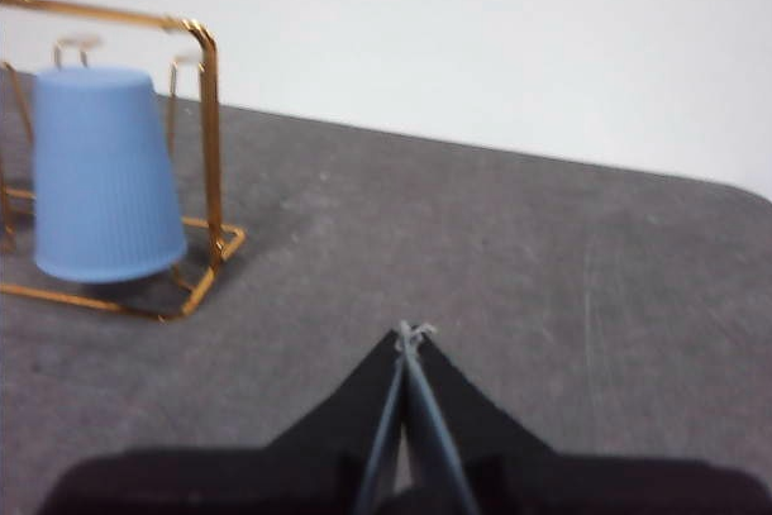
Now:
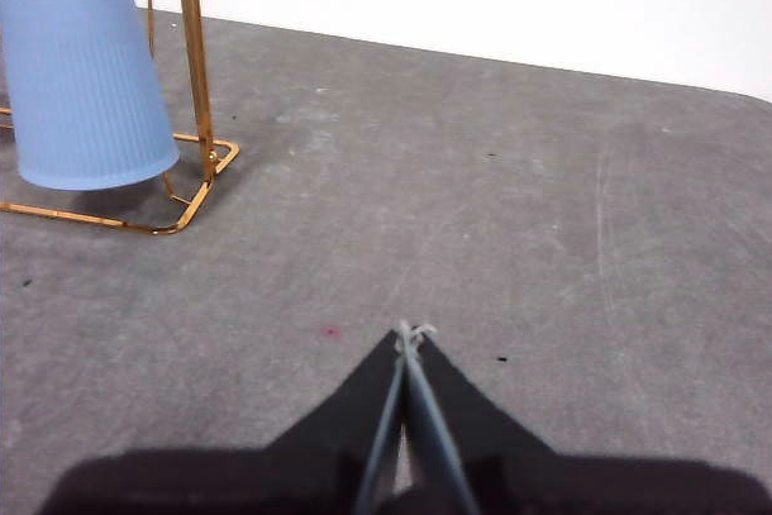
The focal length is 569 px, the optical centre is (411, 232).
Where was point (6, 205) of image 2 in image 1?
[19, 289]
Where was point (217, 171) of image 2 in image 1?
[223, 257]
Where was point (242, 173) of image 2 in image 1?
[246, 259]
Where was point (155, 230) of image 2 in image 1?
[160, 317]
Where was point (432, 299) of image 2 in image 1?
hidden
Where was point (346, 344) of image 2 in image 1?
hidden
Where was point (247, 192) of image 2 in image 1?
[250, 279]
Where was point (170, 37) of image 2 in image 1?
[185, 122]
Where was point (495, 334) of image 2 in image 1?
hidden
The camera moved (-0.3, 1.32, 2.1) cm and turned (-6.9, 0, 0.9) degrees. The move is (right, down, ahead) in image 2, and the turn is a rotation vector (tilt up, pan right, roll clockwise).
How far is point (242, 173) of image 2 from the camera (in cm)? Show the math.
Match in image 1: (246, 259)
Lens distortion: small
Corrected for the turn = (246, 259) rotated by (6.9, 0, -0.9) degrees = (246, 193)
Disparity in y = 193 - 173 = 20 px
Pixels from centre = 193 - 232 = -39 px
Depth = (focal length * move down - pixels from centre * move ahead) / disparity = (569 * 1.32 - (-39) * 2.1) / 20 = (751.08 - (-81.9)) / 20 = 832.98 / 20 = 41.6 cm
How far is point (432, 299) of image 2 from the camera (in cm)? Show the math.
Match in image 1: hidden, so can't triangulate
Estimated depth: about 32.4 cm
